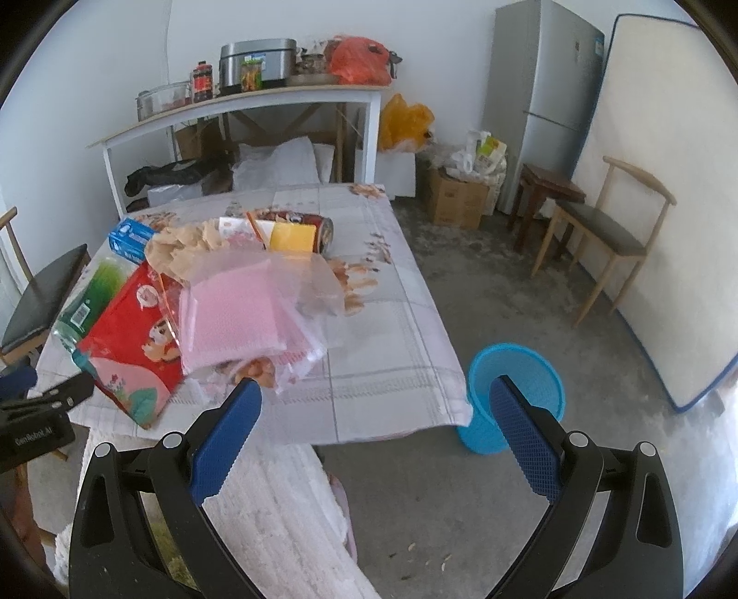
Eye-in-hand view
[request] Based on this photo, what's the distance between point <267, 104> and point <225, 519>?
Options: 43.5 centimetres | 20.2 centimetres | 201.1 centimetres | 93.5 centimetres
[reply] 93.5 centimetres
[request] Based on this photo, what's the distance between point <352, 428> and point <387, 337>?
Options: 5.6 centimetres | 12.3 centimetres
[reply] 12.3 centimetres
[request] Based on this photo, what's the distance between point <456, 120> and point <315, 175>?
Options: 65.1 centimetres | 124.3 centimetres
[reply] 124.3 centimetres
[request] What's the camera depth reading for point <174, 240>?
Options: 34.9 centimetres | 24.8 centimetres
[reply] 24.8 centimetres
